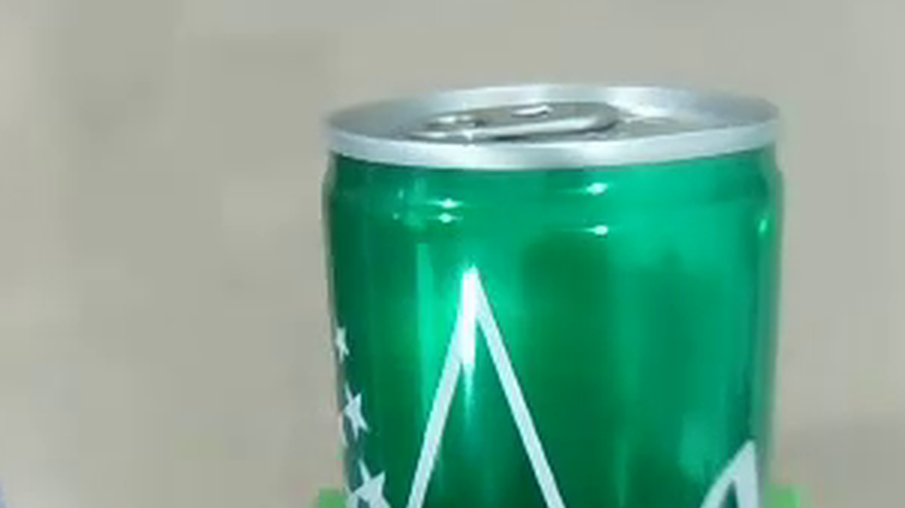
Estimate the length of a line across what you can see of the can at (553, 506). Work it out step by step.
Actual size ≈ 4.5 cm
Edge pixels: (350, 506), (762, 506)
Size in the image = 762 - 350 = 412 px
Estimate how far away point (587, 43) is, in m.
0.365
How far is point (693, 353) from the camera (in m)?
0.103
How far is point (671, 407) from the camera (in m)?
0.103
